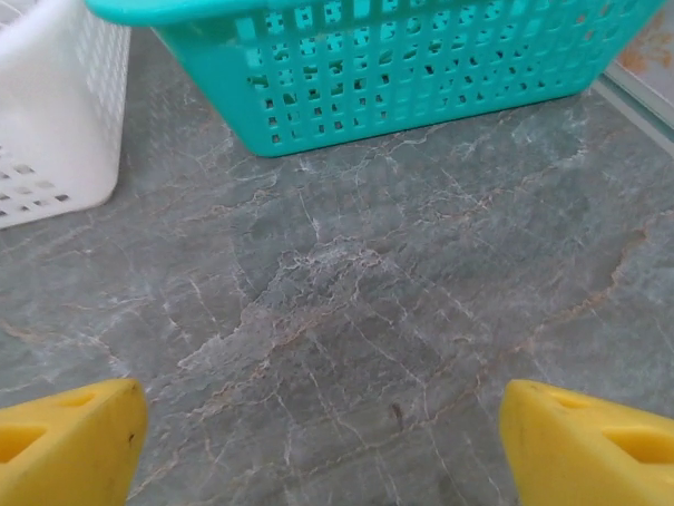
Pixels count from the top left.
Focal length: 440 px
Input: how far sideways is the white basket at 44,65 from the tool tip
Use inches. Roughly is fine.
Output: 4in left
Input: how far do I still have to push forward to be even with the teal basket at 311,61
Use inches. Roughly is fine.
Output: 5in
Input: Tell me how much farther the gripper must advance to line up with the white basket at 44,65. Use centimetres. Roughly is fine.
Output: 8cm
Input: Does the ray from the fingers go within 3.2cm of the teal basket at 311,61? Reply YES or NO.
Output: NO
